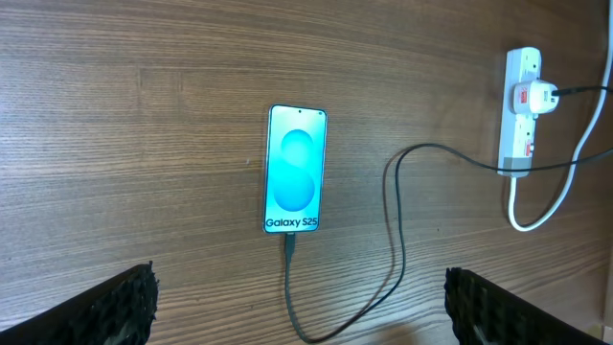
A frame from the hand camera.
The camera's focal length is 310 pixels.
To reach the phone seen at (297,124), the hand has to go left.
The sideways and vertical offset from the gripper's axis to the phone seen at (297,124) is 1.1 cm to the left and 3.3 cm down.
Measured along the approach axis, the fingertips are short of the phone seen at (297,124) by 27.3 cm.
